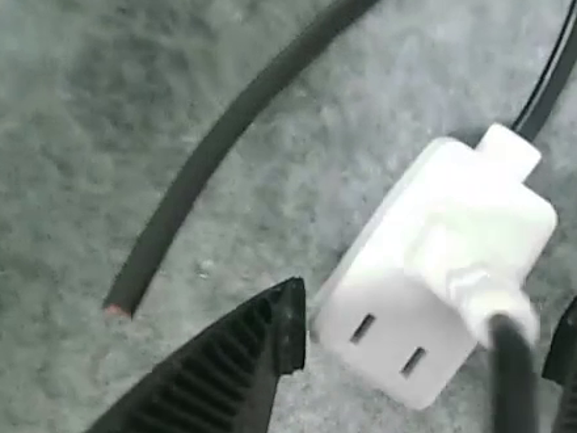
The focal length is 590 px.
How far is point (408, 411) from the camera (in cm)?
14.3
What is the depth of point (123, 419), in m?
0.086
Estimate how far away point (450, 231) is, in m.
0.119
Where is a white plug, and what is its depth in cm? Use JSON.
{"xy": [441, 260], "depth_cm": 11.7}
